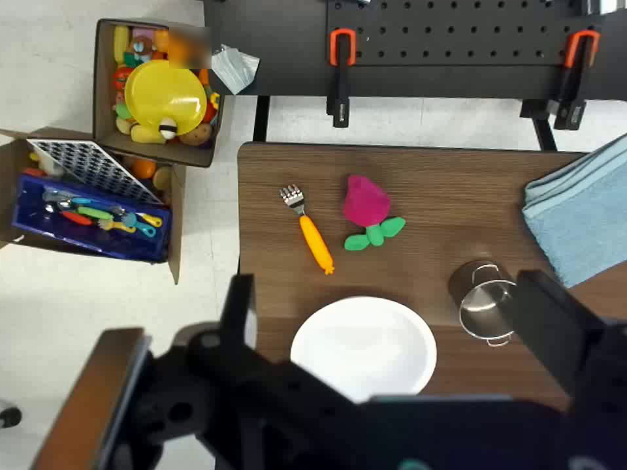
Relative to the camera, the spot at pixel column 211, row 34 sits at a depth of 58.0 centimeters.
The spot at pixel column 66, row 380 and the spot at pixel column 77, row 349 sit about 16.5 centimeters from each other.
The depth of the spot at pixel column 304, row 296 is 74.3 centimeters.
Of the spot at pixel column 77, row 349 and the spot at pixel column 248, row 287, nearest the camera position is the spot at pixel column 248, row 287.
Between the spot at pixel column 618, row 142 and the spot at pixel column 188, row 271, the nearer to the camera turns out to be the spot at pixel column 618, row 142.
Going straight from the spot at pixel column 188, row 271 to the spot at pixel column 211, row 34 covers 109.5 centimeters.
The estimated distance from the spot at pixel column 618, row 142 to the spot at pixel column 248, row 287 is 61.3 centimeters.
